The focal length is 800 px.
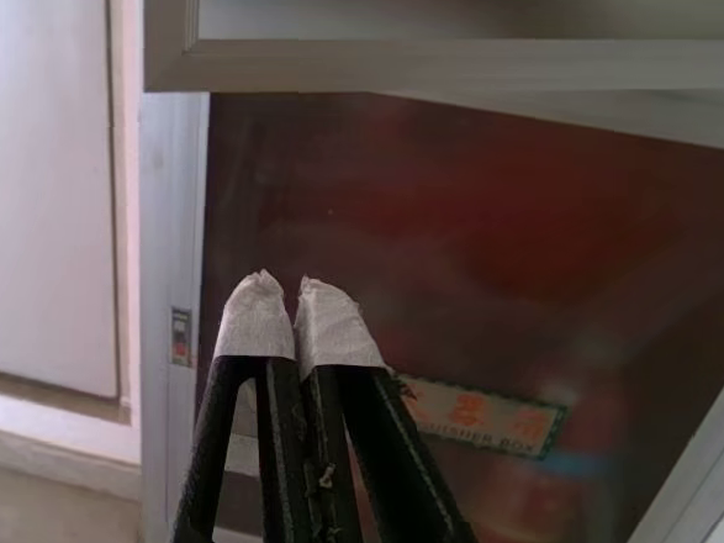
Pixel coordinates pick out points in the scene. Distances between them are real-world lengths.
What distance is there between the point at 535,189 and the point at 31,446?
3.307 feet

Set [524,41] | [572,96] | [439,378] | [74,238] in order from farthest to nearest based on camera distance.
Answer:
[74,238], [439,378], [572,96], [524,41]

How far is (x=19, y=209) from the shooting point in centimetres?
110.3

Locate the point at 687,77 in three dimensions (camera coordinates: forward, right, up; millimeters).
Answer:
(615, 221, 133)

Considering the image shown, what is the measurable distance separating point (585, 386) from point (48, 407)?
2.829ft

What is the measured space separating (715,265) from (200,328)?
51.9cm

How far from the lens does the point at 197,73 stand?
0.50 metres

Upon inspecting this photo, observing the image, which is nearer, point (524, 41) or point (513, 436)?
point (524, 41)

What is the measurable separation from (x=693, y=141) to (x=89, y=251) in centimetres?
78.2

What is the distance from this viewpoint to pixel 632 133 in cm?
72.9

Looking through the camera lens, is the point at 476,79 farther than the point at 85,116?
No

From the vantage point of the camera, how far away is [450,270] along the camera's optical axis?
2.706 feet

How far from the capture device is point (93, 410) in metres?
1.27

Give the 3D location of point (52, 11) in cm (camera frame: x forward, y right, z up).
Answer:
(94.3, -37.4, 31.4)

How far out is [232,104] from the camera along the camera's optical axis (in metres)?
0.76

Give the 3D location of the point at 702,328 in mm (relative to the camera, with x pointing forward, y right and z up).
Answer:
(817, 315, -57)

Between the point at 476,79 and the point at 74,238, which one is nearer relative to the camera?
the point at 476,79

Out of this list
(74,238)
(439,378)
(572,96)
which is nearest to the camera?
(572,96)

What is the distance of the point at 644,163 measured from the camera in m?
0.74

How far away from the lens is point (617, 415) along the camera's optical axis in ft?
2.91

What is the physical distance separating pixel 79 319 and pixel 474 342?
64.8 cm

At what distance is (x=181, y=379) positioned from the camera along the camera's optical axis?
3.126 ft

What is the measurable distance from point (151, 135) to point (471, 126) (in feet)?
1.00
